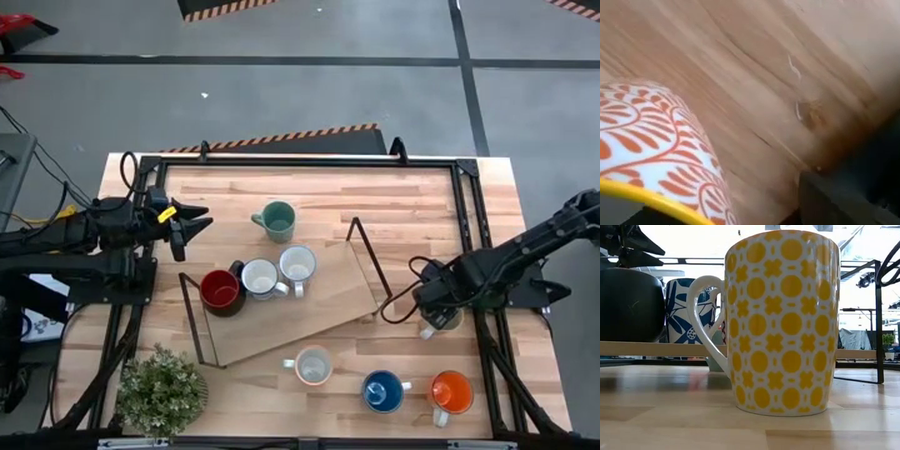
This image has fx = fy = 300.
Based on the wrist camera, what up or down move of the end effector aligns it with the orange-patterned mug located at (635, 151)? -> 1.2 inches up
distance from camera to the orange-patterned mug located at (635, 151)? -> approximately 2.6 inches
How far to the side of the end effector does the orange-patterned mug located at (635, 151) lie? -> 1.2 inches to the left
